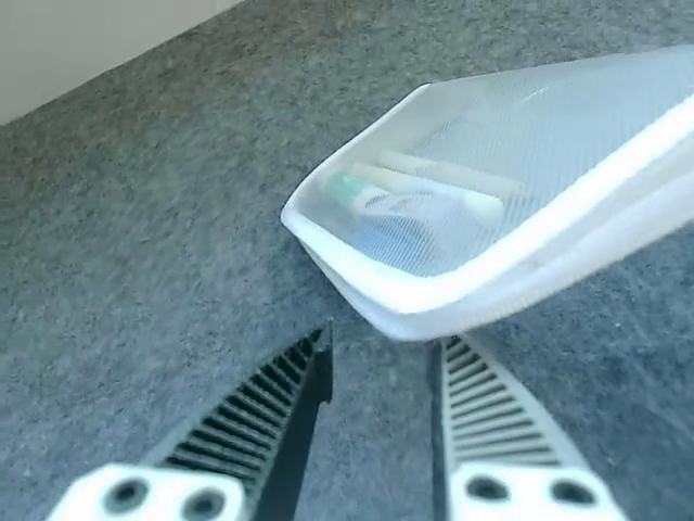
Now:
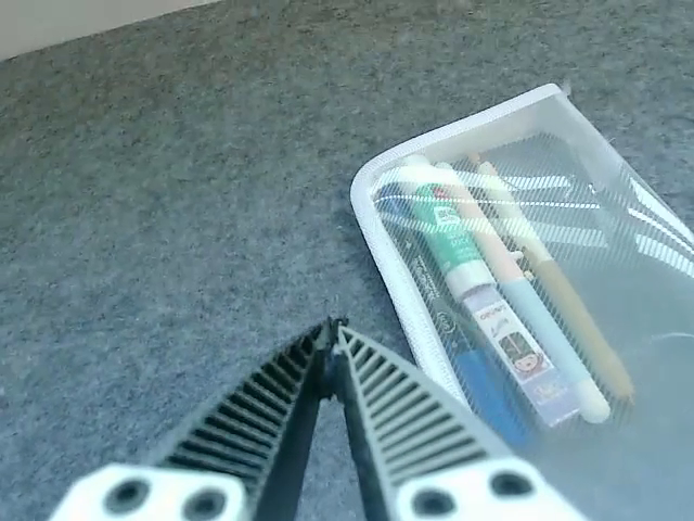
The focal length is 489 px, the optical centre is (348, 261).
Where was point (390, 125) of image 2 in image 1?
[318, 149]
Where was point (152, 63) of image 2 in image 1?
[87, 134]
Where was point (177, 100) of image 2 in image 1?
[119, 166]
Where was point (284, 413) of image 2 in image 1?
on the gripper
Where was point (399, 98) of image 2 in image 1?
[321, 121]
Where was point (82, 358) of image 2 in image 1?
[93, 426]
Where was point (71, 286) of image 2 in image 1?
[65, 363]
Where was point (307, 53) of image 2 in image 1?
[229, 94]
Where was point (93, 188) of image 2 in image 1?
[62, 267]
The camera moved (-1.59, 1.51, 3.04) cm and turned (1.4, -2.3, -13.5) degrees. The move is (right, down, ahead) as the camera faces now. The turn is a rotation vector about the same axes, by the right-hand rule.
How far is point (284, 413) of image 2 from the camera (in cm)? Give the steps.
Same point in image 1: it moves with the camera, so can't triangulate
Estimated depth ≈ 9.8 cm
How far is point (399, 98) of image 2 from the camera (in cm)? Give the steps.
Same point in image 1: (321, 121)
Lens distortion: small
Corrected for the turn = (321, 121) rotated by (-1.4, 2.3, 13.5) degrees = (372, 134)
Parallax in y = 134 − 98 = 36 px
Pixels from centre = 134 − 261 = -127 px
Depth = (focal length × move down − pixels from centre × move ahead) / parallax = (489 × 1.51 − (-127) × 3.04) / 36 = (738.39 − (-386.08)) / 36 = 1124.47 / 36 = 31.2 cm
